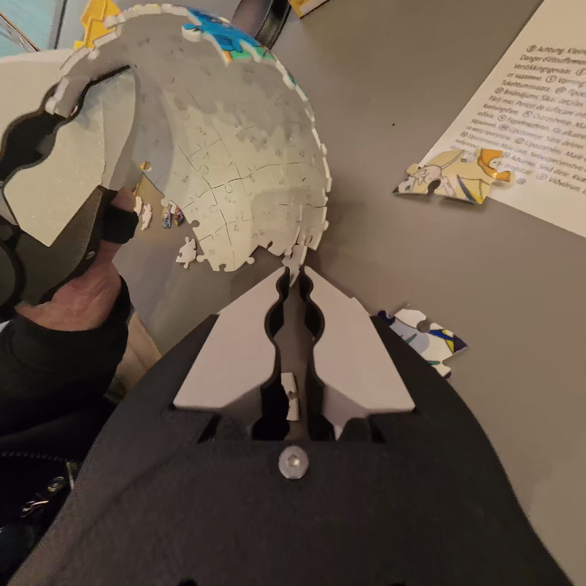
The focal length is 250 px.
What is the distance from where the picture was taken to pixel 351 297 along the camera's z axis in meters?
0.138

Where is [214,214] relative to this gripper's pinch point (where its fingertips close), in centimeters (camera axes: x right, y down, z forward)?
(-6.1, -4.5, 3.7)

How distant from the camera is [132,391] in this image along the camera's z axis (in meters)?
0.067

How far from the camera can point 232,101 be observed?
13.3 centimetres

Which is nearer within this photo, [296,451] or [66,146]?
[296,451]

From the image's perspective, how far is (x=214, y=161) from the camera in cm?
17.1

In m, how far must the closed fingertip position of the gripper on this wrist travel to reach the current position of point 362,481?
0.118

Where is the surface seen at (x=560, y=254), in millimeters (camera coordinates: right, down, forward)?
(95, -14, 88)

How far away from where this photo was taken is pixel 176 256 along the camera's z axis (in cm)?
29.0

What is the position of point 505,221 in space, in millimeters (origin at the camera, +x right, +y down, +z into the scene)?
(86, -29, 99)

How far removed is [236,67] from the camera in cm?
11.0

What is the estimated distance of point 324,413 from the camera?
77mm

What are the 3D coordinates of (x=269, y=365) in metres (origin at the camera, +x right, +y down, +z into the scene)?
(-0.007, 0.022, 0.075)

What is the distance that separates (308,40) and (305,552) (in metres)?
0.283

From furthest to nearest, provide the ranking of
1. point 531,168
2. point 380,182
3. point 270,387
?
1. point 380,182
2. point 531,168
3. point 270,387

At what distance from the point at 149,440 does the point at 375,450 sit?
5.0cm

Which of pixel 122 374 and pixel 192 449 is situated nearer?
pixel 192 449

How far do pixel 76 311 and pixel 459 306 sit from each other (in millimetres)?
234

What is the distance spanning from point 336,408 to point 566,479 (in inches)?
3.22

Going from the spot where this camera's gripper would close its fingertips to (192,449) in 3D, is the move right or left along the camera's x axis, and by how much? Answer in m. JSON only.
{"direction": "left", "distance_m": 0.022}

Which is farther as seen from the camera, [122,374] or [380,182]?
[122,374]

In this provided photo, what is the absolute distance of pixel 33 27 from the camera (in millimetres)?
3111

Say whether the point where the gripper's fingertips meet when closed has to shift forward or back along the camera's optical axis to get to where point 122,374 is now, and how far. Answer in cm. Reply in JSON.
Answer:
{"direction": "forward", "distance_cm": 19.7}

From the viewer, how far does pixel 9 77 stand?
0.102 meters

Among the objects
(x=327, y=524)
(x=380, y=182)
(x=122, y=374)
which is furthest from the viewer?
(x=122, y=374)

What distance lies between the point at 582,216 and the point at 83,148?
203 millimetres

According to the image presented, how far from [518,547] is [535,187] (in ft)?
0.371
